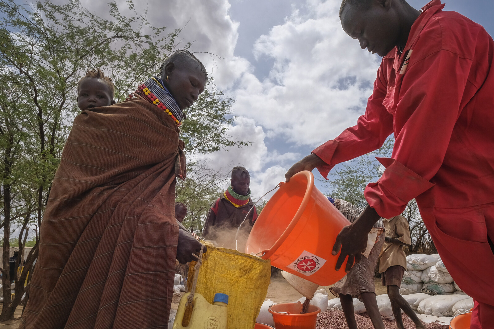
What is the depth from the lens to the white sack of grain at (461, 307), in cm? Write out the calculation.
Edges: (452, 309), (473, 303)
Physical size across the view ≈ 34.5 cm
Apparent size = √((473 - 452)² + (309 - 303)²) = 22 px
Focal length ≈ 300 px
Distance = focal length × physical size / apparent size = 300 × 34.5 / 22 = 470.5 cm
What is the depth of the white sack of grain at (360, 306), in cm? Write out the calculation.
Edges: (357, 298), (357, 313)
Physical size across the view ≈ 23.8 cm
Apparent size = 313 - 298 = 15 px
Distance = focal length × physical size / apparent size = 300 × 23.8 / 15 = 476.0 cm
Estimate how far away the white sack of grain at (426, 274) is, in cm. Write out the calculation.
Edges: (429, 266), (427, 283)
Physical size across the view ≈ 36.4 cm
Apparent size = √((429 - 427)² + (283 - 266)²) = 17 px
Distance = focal length × physical size / apparent size = 300 × 36.4 / 17 = 642.4 cm
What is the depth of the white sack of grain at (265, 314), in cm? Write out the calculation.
Edges: (269, 299), (269, 325)
Physical size across the view ≈ 32.8 cm
Apparent size = 325 - 299 = 26 px
Distance = focal length × physical size / apparent size = 300 × 32.8 / 26 = 378.5 cm
